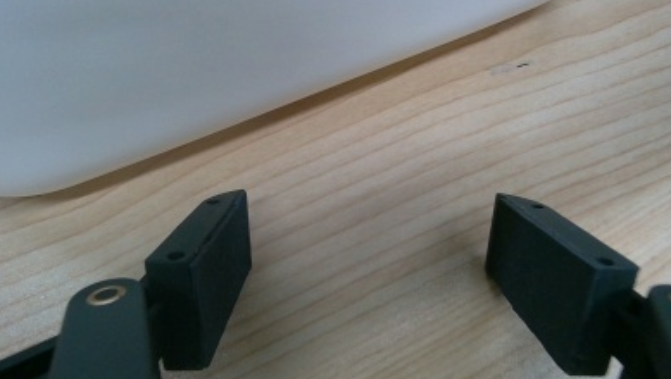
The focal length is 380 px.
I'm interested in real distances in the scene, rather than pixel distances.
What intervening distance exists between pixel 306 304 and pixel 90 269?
63 mm

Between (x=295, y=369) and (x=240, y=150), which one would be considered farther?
(x=240, y=150)

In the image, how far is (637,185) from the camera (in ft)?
0.393

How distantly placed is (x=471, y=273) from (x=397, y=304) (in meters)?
0.023

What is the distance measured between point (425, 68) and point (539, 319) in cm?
10.6

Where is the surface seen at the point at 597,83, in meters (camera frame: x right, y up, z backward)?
(0.100, 0.040, -0.143)

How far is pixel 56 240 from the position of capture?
110mm

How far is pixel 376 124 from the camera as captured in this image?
0.433 feet

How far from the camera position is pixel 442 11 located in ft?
0.402

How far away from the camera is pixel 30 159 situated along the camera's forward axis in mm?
97

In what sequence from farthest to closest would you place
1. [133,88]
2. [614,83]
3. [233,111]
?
[614,83] → [233,111] → [133,88]

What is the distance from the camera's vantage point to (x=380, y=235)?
112mm

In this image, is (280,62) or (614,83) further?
(614,83)

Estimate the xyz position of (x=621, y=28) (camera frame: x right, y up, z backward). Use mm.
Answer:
(121, 68, -159)

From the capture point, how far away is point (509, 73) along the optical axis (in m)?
0.145

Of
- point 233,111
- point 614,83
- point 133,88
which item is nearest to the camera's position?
point 133,88

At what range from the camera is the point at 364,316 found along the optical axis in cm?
10.0

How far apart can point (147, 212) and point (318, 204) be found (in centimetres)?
5.3

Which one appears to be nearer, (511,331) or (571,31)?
(511,331)

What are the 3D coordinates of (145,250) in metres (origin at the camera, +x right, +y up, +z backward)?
(-0.055, -0.018, -0.108)

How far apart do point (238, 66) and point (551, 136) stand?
10.6 centimetres

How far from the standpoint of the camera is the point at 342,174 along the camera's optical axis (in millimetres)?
122

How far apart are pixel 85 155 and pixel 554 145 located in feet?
0.480
